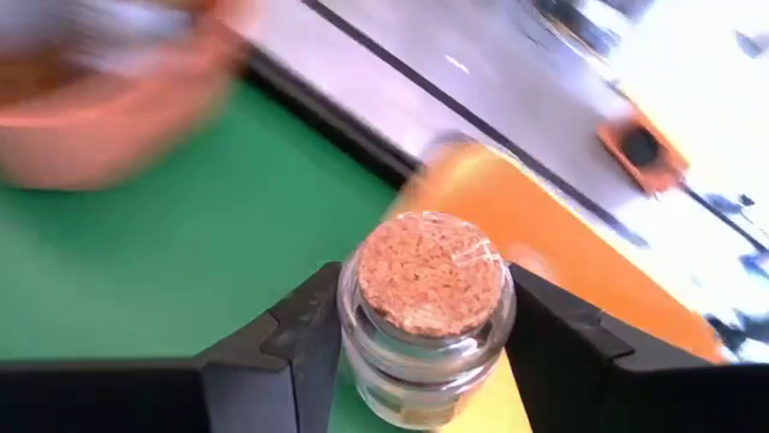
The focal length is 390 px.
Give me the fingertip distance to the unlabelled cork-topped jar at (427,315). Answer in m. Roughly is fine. 0.03 m
